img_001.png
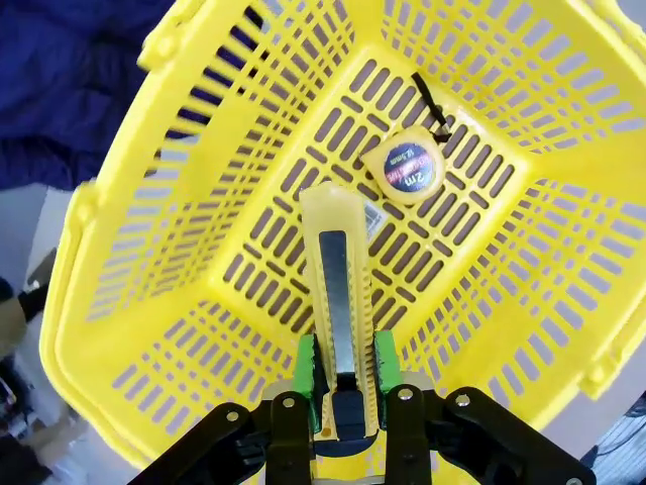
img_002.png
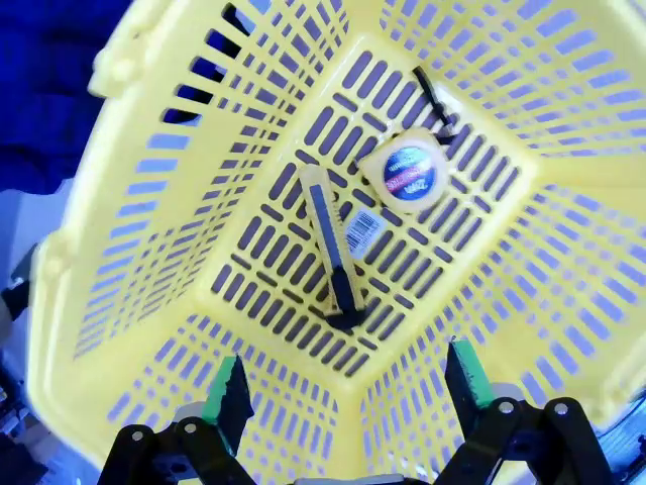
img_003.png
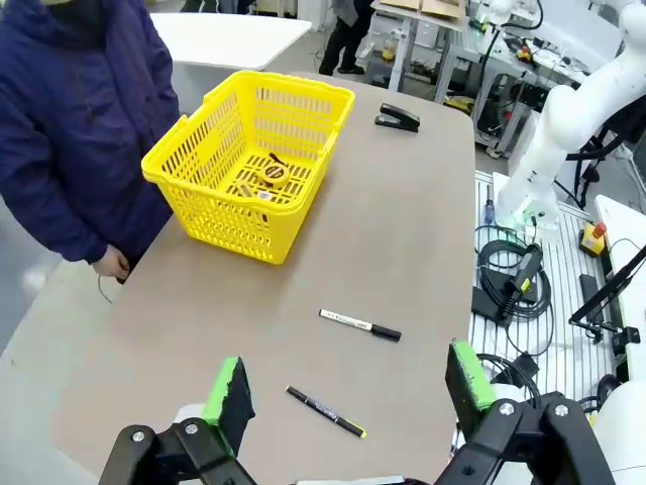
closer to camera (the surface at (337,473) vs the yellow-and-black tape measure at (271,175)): surface at (337,473)
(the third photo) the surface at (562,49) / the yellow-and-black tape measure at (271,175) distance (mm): 2221
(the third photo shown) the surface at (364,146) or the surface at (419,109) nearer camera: surface at (364,146)
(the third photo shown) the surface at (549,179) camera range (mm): 849
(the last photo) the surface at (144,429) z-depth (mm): 91
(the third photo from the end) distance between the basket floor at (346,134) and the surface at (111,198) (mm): 205
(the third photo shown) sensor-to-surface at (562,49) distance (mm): 1727
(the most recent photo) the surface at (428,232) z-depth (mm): 722
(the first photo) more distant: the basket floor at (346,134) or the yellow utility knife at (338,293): basket floor
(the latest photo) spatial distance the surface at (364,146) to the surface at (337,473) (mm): 712
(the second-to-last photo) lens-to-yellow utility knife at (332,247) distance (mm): 291
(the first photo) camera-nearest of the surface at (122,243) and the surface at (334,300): surface at (334,300)
